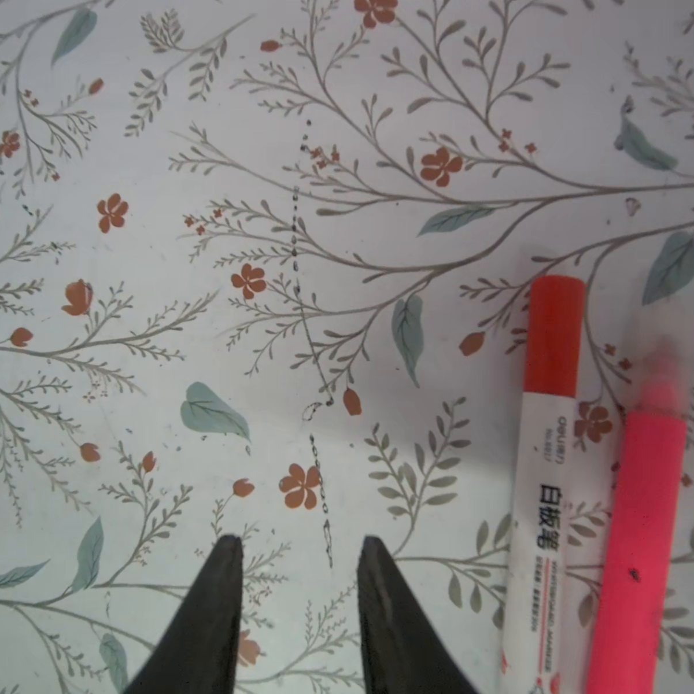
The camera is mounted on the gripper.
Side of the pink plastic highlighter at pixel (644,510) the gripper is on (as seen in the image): left
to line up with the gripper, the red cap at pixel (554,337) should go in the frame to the left.
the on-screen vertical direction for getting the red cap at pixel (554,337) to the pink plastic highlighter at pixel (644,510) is down
